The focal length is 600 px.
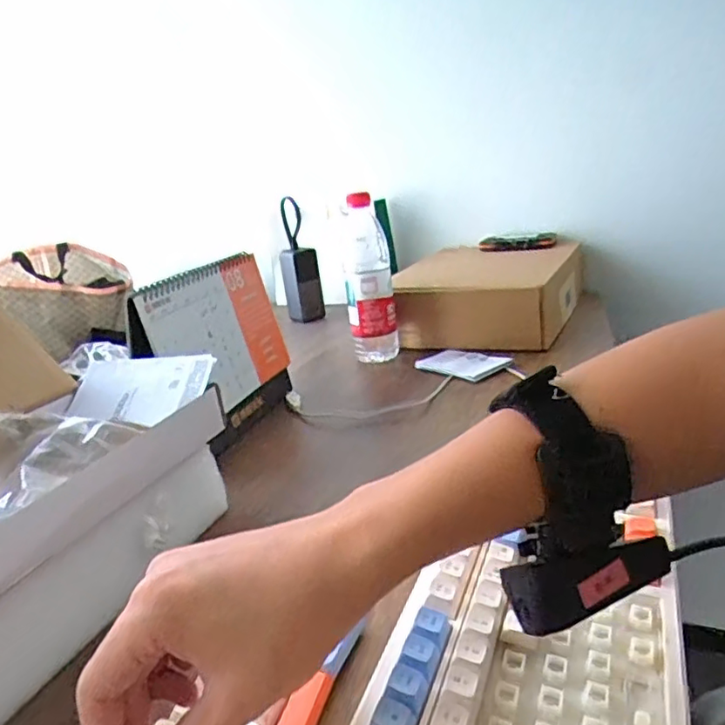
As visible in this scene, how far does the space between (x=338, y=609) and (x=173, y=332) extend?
411mm

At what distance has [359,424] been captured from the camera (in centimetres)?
65.2

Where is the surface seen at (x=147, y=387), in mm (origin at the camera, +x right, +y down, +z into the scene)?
(-180, 21, 506)

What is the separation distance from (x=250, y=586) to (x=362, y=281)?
2.032 ft

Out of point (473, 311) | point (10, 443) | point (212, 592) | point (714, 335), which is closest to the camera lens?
point (212, 592)

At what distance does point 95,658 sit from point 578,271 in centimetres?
92.5

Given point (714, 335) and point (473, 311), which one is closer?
point (714, 335)

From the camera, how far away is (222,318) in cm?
65.5

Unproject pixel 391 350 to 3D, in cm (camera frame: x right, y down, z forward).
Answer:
(4.1, -1.7, 85.2)

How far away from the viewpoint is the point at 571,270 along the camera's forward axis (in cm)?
96.6

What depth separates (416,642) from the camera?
0.29 m

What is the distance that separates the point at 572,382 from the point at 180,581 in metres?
0.18

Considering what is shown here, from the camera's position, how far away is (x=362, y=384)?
79.9 centimetres

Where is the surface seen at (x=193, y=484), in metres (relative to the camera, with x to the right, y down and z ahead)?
(-0.133, 0.096, 0.475)

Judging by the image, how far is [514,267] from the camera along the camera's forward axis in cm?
114.2

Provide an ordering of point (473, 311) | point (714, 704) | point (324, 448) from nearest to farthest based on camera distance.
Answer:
1. point (714, 704)
2. point (324, 448)
3. point (473, 311)

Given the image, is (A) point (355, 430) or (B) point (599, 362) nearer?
(B) point (599, 362)

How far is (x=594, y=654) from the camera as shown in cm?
29.8

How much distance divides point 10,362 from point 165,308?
0.14 meters

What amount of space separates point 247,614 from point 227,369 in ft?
1.48

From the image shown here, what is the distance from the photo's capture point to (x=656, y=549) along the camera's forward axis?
0.890 ft

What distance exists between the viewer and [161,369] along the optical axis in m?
0.51

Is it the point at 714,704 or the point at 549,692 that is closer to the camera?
the point at 549,692
